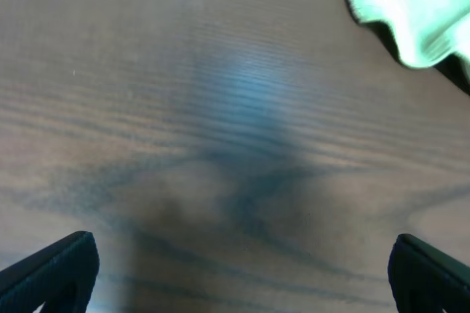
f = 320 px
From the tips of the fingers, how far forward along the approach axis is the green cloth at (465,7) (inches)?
10.6 inches.
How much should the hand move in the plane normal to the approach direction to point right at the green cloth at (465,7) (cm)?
Right by 22.4 centimeters; up by 4.8 centimeters.
